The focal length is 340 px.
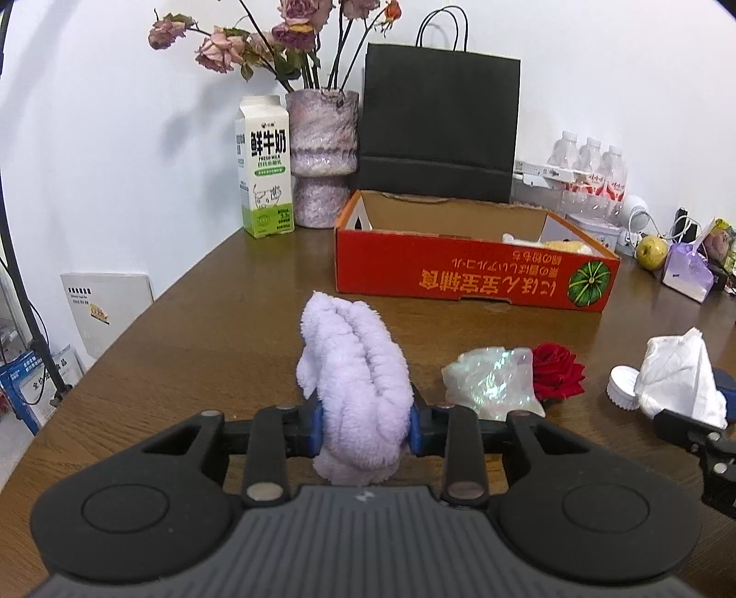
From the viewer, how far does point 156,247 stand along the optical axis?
0.74 meters

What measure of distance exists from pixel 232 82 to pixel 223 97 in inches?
1.45

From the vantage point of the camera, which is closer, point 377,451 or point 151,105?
point 377,451

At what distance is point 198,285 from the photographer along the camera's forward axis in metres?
0.38

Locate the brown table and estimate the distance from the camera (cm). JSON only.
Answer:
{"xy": [221, 331], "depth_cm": 29.7}

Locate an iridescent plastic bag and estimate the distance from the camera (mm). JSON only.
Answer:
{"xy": [495, 382], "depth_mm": 165}

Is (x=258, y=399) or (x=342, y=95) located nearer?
(x=258, y=399)

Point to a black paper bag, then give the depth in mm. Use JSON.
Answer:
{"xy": [439, 123], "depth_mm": 485}

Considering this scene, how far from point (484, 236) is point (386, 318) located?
310mm

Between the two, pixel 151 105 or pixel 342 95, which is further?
pixel 151 105

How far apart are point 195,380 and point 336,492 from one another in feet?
0.72

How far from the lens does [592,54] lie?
456mm

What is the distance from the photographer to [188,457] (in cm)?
6.8

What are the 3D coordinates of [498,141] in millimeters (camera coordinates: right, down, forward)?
(213, -268, 483)

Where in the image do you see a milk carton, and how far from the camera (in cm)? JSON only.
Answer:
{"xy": [266, 167], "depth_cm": 49.1}

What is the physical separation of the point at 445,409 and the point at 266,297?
0.947ft

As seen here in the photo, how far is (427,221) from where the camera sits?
543 millimetres

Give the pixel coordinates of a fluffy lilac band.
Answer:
[356, 386]

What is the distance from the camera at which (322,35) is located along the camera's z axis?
1.655 feet

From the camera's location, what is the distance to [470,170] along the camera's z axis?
0.51 metres

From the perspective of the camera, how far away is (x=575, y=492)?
51 mm

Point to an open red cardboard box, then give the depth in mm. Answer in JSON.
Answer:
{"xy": [474, 275], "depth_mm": 343}

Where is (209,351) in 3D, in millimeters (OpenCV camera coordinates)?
(-135, 38, 270)
